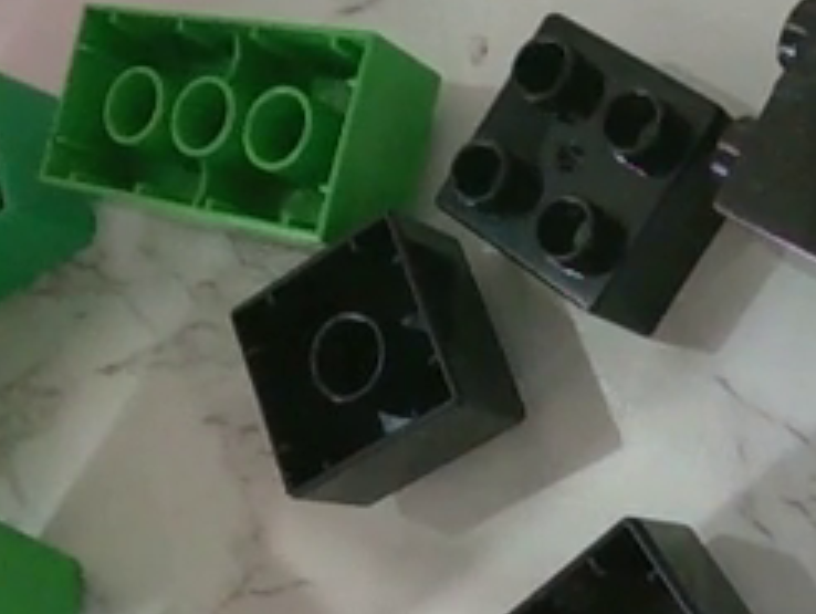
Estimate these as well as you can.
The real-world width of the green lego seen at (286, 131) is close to 3 centimeters.
